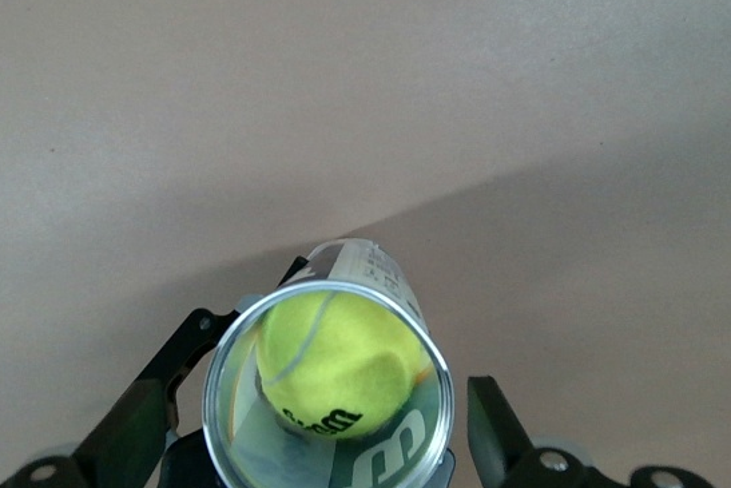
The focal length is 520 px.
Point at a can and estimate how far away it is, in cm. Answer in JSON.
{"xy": [281, 471], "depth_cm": 18.7}
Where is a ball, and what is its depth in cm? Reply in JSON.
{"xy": [340, 362], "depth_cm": 18.8}
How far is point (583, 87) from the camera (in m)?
0.34
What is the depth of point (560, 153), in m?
0.34
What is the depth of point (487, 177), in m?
0.35
